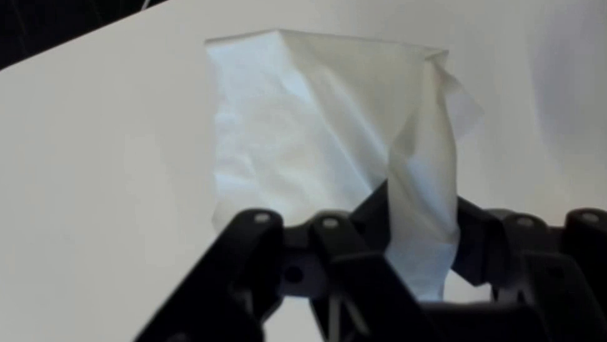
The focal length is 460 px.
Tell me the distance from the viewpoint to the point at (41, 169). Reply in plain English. Roughly 13.6 in.
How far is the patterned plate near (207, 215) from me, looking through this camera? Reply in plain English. I can't find the patterned plate in this picture.
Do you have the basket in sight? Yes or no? No.
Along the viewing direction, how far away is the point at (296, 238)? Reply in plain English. About 5.1 in.
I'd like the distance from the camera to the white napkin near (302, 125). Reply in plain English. It's roughly 6.9 in from the lens.
